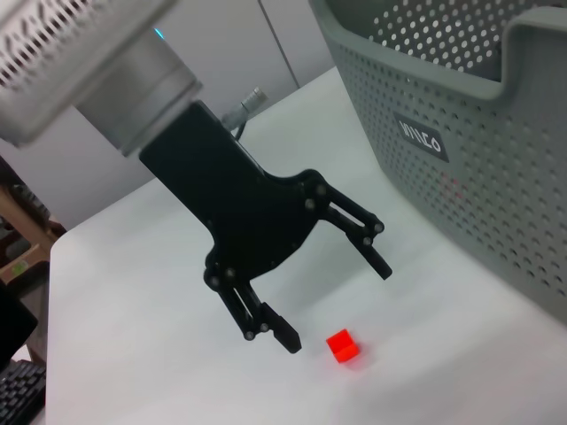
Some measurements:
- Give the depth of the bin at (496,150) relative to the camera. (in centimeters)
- 24.8 centimeters
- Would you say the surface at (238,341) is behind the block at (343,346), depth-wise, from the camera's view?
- Yes
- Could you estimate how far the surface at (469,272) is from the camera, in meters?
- 0.355 meters
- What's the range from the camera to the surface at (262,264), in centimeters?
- 29.7 centimeters
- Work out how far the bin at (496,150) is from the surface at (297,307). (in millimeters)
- 205 millimeters
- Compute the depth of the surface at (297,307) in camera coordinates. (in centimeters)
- 40.4 centimeters
